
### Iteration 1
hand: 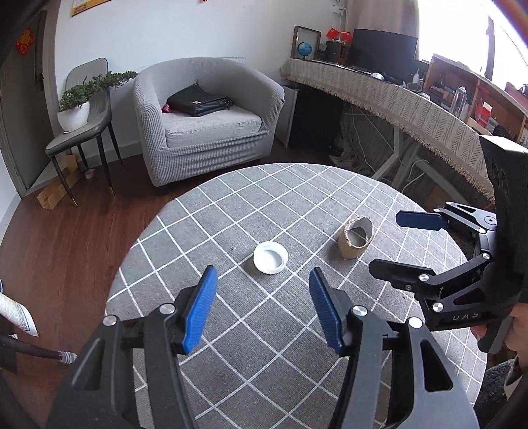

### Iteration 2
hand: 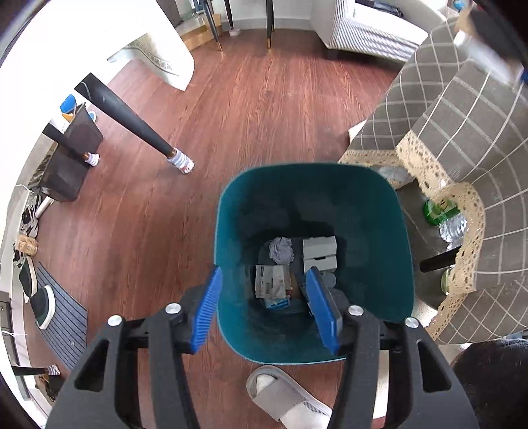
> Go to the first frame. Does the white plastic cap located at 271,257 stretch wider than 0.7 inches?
yep
